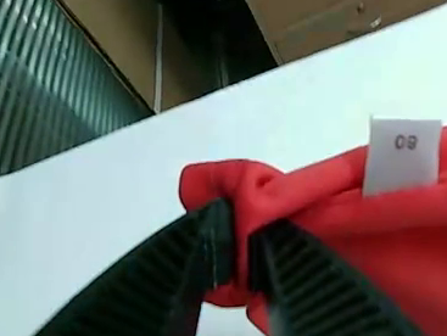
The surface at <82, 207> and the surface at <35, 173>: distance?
approx. 94 millimetres
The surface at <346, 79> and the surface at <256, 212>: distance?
approx. 446 millimetres
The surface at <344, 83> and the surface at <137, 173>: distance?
approx. 233 millimetres
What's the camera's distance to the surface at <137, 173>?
approx. 585 millimetres
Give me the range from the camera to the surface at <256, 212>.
approx. 127 millimetres
